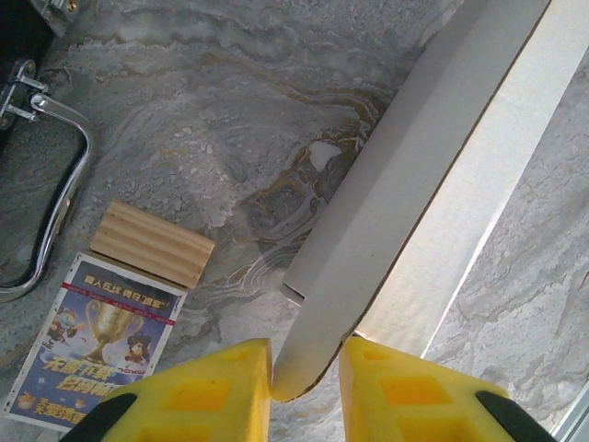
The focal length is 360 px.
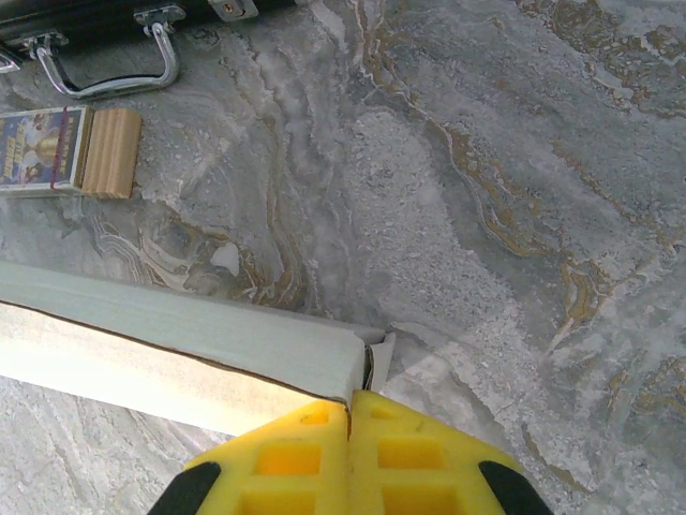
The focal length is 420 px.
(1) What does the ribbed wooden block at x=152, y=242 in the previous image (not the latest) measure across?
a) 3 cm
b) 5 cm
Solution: a
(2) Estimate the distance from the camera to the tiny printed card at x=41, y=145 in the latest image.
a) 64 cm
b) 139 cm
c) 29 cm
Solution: c
